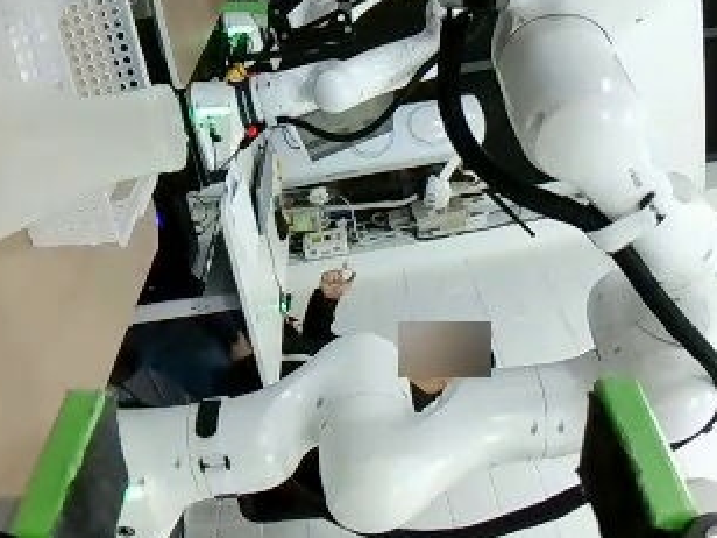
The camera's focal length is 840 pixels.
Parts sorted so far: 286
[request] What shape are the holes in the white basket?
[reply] Small and round
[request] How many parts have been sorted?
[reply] So far, 286 parts have been sorted.
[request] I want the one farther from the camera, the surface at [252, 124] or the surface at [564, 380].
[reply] surface at [252, 124]
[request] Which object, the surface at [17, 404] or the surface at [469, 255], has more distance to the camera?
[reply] surface at [469, 255]
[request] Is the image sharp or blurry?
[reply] Blurry
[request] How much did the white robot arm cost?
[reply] Can't tell from the photo
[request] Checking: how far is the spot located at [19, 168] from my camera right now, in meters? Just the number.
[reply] 0.413
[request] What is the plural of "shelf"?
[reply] The plural of "shelf" is "shelves".
